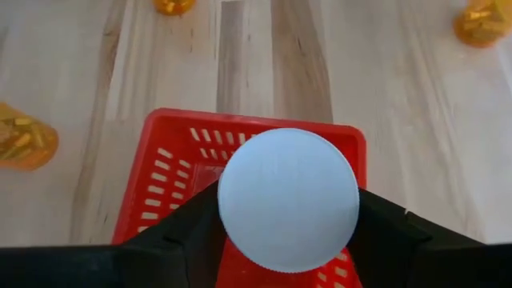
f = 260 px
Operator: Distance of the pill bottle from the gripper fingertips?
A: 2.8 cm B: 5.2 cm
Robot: A
